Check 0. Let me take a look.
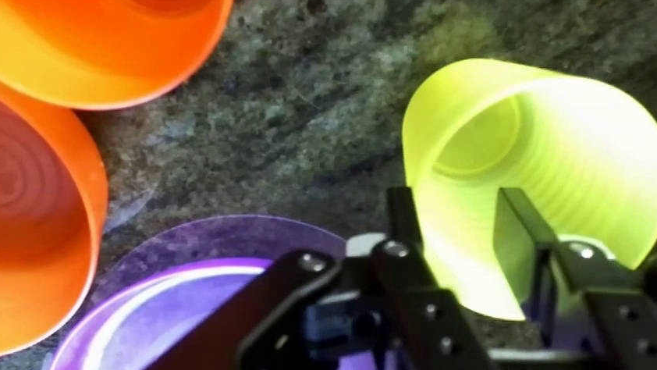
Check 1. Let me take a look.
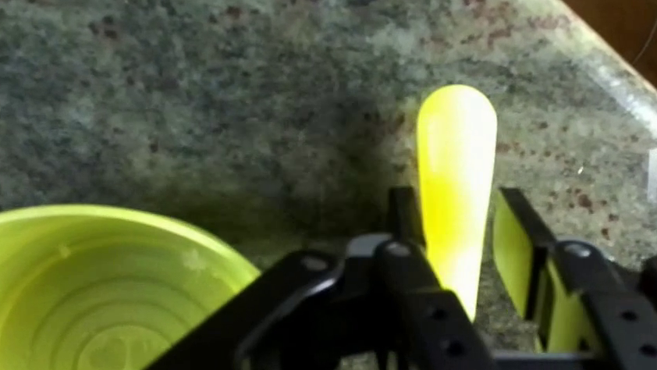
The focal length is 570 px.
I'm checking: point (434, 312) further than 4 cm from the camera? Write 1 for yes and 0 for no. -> 1
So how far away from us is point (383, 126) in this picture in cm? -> 18 cm.
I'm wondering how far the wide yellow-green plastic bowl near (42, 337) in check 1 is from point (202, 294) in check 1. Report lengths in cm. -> 5 cm.
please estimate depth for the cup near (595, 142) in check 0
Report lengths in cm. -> 19 cm.
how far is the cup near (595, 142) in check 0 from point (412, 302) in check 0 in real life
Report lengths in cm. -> 12 cm.
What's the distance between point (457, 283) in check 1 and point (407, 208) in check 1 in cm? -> 3 cm.
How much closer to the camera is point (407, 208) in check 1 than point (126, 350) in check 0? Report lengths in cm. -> 14 cm.
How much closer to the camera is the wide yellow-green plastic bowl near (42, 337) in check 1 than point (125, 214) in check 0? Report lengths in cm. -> 9 cm.
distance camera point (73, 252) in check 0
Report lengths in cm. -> 25 cm.
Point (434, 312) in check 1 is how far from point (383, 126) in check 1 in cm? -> 9 cm.
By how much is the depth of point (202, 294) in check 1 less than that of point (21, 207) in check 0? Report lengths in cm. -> 8 cm.
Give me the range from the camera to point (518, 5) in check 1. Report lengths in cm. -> 18 cm.
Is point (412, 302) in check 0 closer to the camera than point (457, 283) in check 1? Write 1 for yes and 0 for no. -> 1
